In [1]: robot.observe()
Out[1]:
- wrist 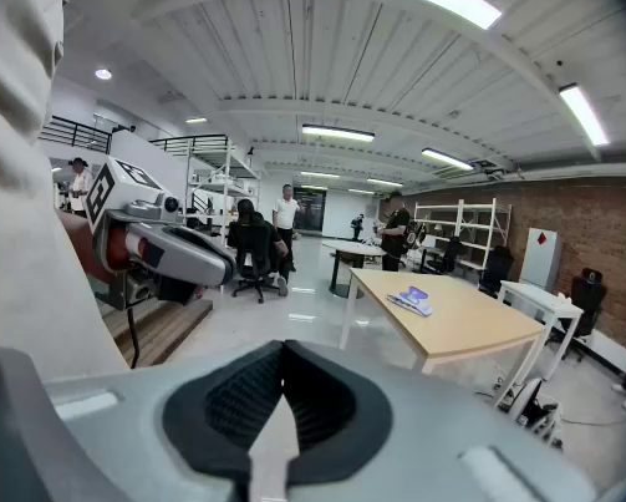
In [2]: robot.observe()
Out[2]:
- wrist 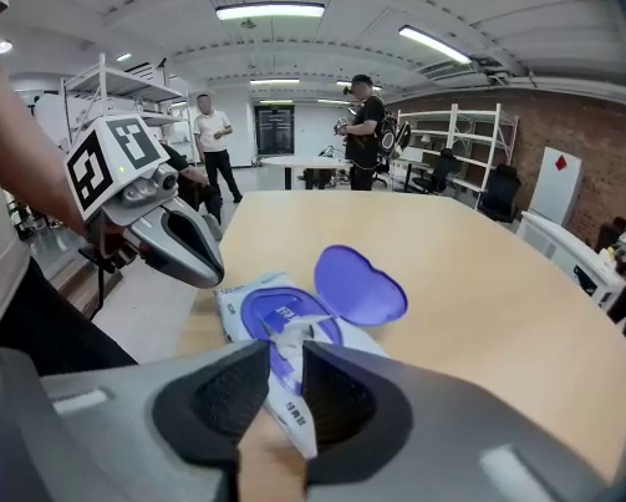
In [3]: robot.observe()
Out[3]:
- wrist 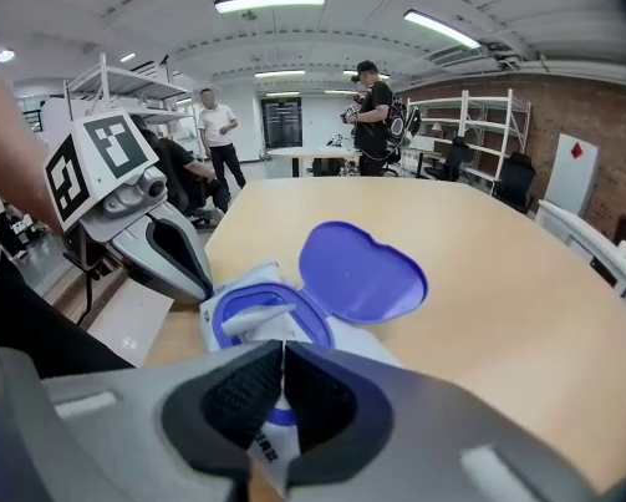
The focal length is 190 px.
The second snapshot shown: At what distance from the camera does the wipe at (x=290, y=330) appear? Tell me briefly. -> 0.16 meters, roughly.
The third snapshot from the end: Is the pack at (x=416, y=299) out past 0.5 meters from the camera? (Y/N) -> Y
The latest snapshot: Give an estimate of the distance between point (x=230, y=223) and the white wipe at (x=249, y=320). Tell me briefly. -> Close to 0.30 meters.
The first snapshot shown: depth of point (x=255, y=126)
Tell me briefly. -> It's about 3.49 meters away.
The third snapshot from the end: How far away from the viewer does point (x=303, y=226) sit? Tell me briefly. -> 6.24 meters.
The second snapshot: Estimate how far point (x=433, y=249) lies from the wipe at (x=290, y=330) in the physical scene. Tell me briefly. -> 0.39 meters
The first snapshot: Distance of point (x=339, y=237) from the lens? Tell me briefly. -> I'd say 6.28 meters.
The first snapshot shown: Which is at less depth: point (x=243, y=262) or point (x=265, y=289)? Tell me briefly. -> I'd say point (x=243, y=262).
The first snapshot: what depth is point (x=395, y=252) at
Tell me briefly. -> 2.72 meters from the camera.
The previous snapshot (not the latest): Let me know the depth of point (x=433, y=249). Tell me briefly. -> 0.40 meters from the camera.
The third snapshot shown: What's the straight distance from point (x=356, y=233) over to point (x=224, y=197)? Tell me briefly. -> I get 1.97 meters.
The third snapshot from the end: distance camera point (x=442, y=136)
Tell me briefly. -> Close to 2.74 meters.
